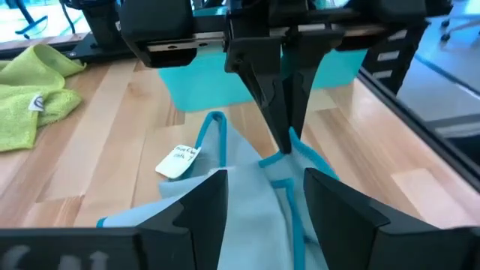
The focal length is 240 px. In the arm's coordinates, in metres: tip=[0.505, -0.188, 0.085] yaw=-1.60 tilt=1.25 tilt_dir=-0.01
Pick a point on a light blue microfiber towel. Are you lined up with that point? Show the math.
Light blue microfiber towel: at (271, 241)
Spot straight below the gripper: (265, 250)
Error right in the picture ≈ 0.004 m
Error up in the picture ≈ 0.005 m
Picture right, in the arm's axes = (cos(yaw), sin(yaw)) = (cos(-1.60), sin(-1.60)) = (-0.029, -1.000)
Picture up, in the arm's axes = (-sin(yaw), cos(yaw)) = (1.000, -0.029)
Move = error right * picture right + error up * picture up = 0.004 * (-0.029, -1.000) + 0.005 * (1.000, -0.029) = (0.005, -0.004) m
Goal = tip + move = (0.505, -0.188) + (0.005, -0.004) = (0.510, -0.192) m
Length of the move = sqrt(0.005^2 + (-0.004)^2) = 0.006 m
Lined up (within 0.02 m)? 0.006 < 0.02, so yes
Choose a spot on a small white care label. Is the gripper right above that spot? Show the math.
Small white care label: at (175, 163)
Spot straight below the gripper: (265, 250)
Error right in the picture ≈ -0.079 m
Error up in the picture ≈ 0.092 m
Picture right, in the arm's axes = (cos(yaw), sin(yaw)) = (cos(-1.60), sin(-1.60)) = (-0.029, -1.000)
Picture up, in the arm's axes = (-sin(yaw), cos(yaw)) = (1.000, -0.029)
Move = error right * picture right + error up * picture up = -0.079 * (-0.029, -1.000) + 0.092 * (1.000, -0.029) = (0.094, 0.076) m
Goal = tip + move = (0.505, -0.188) + (0.094, 0.076) = (0.599, -0.112) m
Length of the move = sqrt(0.094^2 + 0.076^2) = 0.121 m
Lined up (within 0.02 m)? 0.121 >= 0.02, so no
